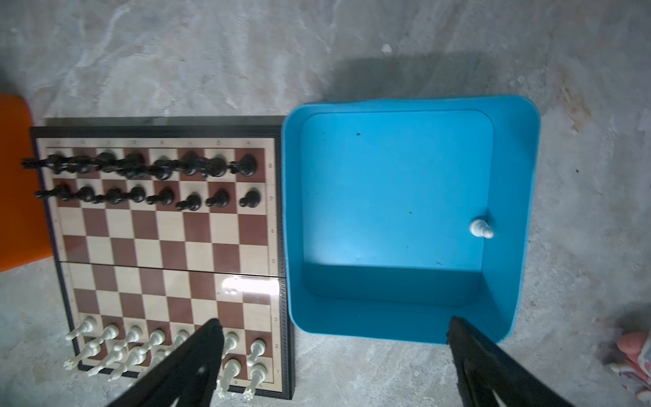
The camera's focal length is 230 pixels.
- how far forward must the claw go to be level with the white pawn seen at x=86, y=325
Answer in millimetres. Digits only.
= 123
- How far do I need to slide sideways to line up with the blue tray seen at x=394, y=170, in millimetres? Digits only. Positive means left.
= -61
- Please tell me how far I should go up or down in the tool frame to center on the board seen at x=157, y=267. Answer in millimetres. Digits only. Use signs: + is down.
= 92
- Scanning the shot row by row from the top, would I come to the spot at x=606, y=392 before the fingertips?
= no
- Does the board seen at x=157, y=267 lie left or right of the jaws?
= left
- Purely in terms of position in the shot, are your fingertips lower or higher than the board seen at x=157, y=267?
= lower
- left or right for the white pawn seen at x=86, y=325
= left
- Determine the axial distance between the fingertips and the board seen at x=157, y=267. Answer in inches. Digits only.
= 5.5
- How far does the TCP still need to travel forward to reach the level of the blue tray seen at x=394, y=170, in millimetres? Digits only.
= 151
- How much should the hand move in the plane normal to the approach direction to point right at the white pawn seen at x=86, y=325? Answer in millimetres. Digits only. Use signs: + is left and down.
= (294, 160)
